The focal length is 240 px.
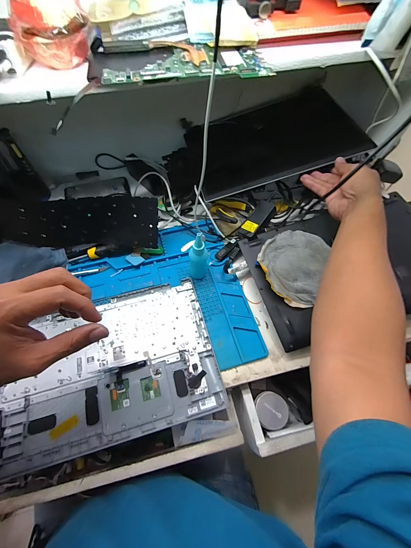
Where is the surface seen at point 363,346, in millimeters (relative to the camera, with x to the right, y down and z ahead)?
(178, 83, 278)

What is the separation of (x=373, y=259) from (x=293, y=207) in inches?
10.92

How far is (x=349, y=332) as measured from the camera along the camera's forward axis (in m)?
0.296

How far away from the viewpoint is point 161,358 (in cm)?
41.0

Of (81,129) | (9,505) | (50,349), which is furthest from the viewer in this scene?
(81,129)

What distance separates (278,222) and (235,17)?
345mm

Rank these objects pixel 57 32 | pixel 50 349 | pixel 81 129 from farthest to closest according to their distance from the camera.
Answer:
pixel 81 129 → pixel 57 32 → pixel 50 349

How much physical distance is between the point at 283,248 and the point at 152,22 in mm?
429

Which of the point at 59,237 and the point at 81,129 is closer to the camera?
the point at 59,237

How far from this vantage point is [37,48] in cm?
31.2

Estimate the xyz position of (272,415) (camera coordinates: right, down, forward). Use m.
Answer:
(0.118, 0.251, 0.426)

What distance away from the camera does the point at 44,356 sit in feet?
0.711

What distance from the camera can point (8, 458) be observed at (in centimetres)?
33.5

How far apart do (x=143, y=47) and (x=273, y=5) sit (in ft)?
0.697

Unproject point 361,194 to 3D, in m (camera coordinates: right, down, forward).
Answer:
(0.250, -0.128, 0.396)

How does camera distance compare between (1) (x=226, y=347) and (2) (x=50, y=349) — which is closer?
(2) (x=50, y=349)

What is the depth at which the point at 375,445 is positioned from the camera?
0.207m

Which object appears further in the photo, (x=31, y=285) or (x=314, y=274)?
(x=314, y=274)

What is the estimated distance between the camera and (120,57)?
1.196 ft

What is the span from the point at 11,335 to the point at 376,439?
1.072 ft

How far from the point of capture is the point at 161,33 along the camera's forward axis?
14.99 inches

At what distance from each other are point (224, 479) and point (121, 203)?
1.884 feet

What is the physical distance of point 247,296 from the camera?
0.484m
